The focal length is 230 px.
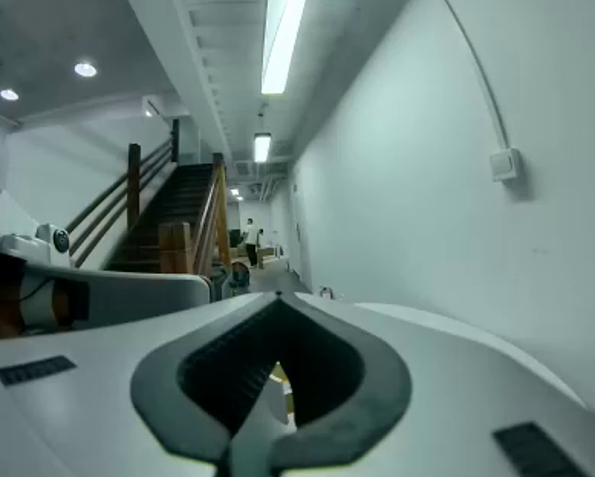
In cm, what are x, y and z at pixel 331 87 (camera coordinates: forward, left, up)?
(179.2, -32.8, 135.4)

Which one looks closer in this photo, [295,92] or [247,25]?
[247,25]

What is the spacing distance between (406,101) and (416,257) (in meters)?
0.795

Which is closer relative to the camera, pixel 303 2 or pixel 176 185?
pixel 303 2

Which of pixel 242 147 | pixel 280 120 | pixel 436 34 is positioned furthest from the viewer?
pixel 242 147

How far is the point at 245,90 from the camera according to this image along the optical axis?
199.1cm

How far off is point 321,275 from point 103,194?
9.870 ft

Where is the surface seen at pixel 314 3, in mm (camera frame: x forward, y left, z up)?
(1004, -135, 1494)

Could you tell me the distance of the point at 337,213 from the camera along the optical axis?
7.263 ft

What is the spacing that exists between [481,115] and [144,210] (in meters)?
4.216

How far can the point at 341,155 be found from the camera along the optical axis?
73.43 inches

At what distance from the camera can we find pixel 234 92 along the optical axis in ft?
6.557

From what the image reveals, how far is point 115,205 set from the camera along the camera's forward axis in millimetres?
2595

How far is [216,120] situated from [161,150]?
8.850 feet

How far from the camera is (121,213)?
107.61 inches

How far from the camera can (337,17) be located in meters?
1.139

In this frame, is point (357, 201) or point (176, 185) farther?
point (176, 185)

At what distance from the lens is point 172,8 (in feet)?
2.419

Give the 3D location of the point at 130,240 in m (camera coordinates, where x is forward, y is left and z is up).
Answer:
(2.800, 2.296, -0.128)

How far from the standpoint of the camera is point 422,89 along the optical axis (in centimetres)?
81.8

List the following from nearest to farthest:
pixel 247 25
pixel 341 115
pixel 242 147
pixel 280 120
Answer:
pixel 247 25, pixel 341 115, pixel 280 120, pixel 242 147

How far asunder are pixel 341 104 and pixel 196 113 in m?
1.503

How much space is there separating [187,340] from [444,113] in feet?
3.512
